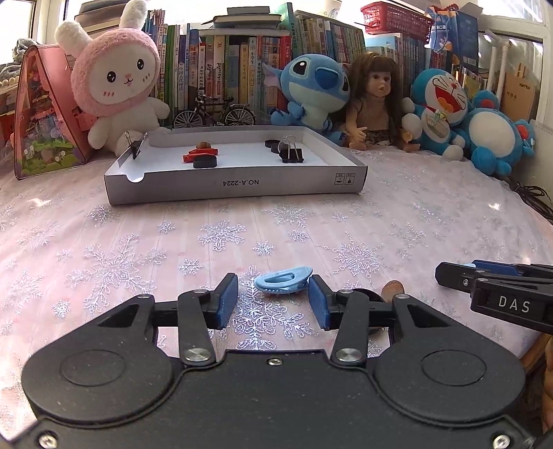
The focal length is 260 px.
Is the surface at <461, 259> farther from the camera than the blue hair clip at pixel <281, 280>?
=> Yes.
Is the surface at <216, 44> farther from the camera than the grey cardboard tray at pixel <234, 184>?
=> Yes.
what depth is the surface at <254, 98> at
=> Approx. 56.4 cm.
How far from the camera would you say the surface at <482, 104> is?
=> Approx. 52.8 cm.
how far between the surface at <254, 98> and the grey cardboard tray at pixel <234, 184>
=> Approx. 38.9 cm.
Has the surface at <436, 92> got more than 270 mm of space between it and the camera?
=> Yes.
